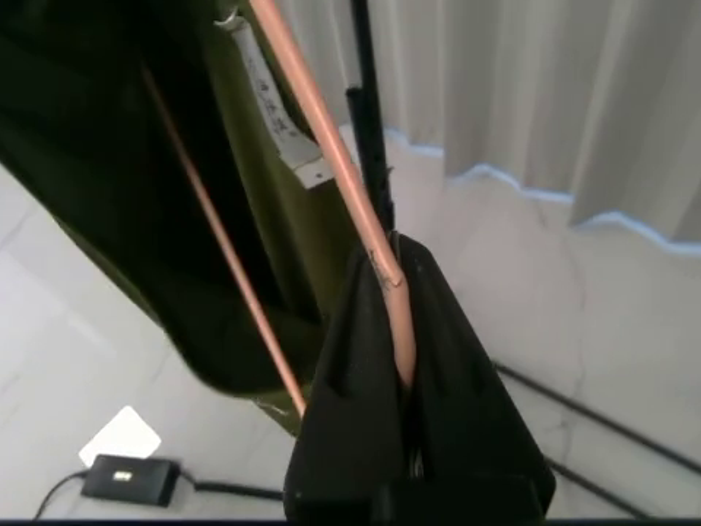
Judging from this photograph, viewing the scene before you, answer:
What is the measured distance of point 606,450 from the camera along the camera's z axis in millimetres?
1002

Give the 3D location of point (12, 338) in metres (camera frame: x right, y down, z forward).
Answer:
(-1.020, 0.227, 1.403)

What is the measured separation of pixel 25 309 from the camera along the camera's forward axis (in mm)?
1466

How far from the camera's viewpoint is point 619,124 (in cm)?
111.5

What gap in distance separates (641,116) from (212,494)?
1321 millimetres

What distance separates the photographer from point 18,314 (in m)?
1.454

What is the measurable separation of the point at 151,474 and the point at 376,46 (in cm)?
134.2

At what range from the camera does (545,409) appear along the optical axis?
1.073 metres

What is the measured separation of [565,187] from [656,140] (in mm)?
294

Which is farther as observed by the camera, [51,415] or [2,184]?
[2,184]

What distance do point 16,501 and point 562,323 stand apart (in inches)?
55.51

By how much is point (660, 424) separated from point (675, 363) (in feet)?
0.528

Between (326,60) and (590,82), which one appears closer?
(590,82)

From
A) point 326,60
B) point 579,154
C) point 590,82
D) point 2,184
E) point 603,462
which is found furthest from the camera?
point 2,184

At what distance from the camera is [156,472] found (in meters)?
1.090

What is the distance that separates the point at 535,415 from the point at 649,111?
741 millimetres

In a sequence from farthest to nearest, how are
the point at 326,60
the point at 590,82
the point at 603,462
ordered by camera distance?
the point at 326,60, the point at 590,82, the point at 603,462

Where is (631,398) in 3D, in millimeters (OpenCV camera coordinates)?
(633, 305, 1059)

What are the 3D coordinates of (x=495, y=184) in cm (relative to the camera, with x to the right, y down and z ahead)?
(46.4, -25.0, 151.4)

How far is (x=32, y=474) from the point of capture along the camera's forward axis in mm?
1153

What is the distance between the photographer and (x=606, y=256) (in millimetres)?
1290

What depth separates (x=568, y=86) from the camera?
3.793ft

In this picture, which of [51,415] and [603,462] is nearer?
[603,462]
